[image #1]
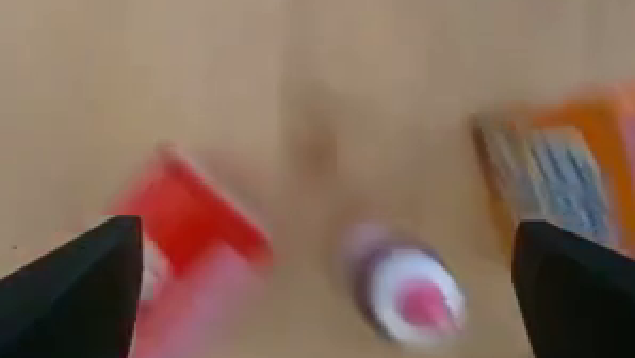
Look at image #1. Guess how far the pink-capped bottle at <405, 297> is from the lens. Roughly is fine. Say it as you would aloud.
two hundred twenty-two millimetres
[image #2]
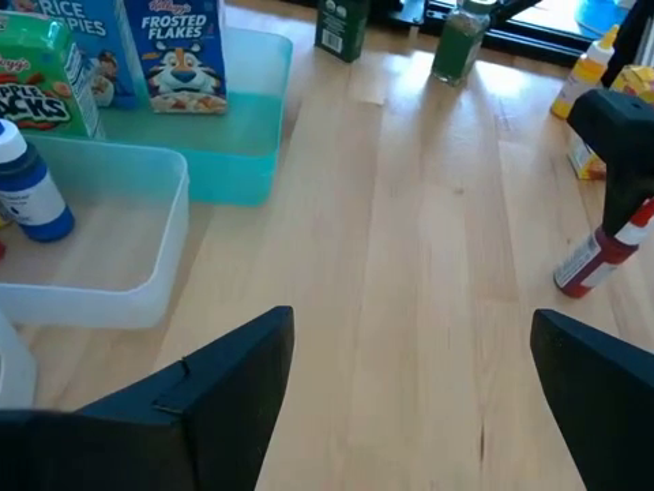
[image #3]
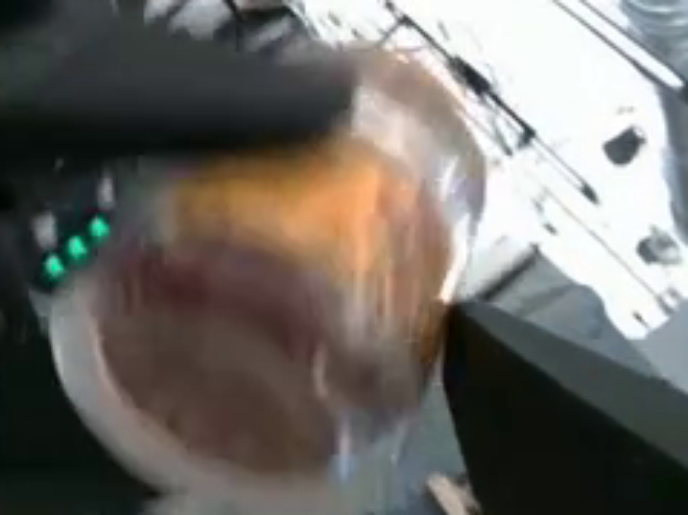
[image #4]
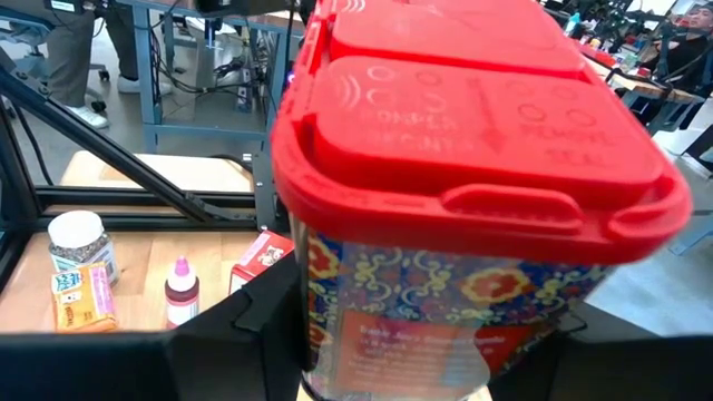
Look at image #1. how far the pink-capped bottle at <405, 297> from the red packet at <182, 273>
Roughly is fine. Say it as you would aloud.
seventy-three millimetres
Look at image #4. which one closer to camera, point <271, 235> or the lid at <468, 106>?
the lid at <468, 106>
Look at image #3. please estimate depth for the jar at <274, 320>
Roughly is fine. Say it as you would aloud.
ninety-five millimetres
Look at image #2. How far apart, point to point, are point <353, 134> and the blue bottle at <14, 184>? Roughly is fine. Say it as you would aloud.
three hundred four millimetres
